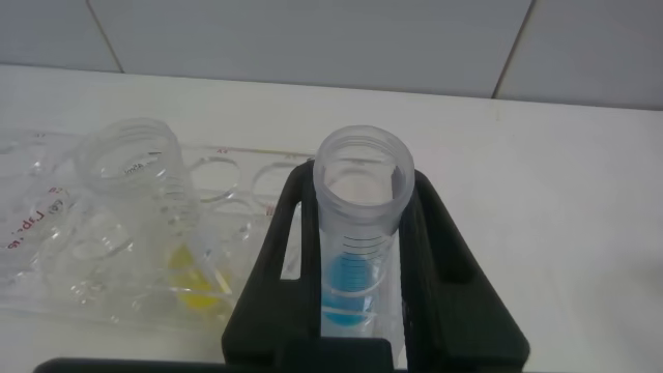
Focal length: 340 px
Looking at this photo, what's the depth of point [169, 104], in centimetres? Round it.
32 cm
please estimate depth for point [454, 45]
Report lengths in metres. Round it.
0.30 m
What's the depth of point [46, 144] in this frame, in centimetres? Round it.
28 cm
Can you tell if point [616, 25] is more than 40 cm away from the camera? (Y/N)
N
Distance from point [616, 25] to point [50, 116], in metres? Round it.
0.50 m
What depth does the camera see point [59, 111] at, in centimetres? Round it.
31 cm
